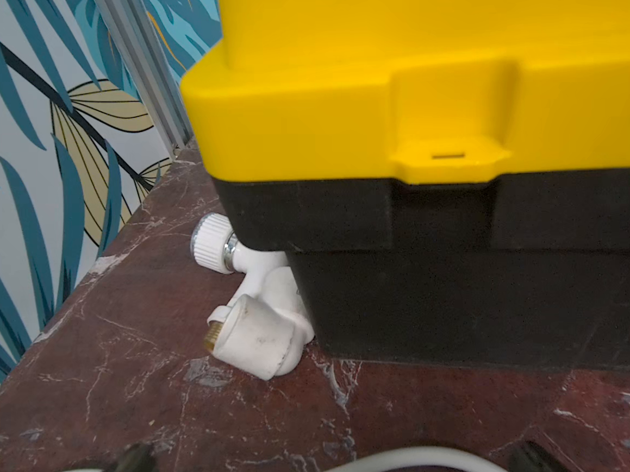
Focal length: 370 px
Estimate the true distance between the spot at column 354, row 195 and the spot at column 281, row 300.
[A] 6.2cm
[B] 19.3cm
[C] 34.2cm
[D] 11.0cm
D
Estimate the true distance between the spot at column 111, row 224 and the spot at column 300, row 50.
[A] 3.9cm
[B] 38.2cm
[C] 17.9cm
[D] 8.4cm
B
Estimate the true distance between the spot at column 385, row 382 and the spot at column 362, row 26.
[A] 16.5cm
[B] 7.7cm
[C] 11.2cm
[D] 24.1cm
A
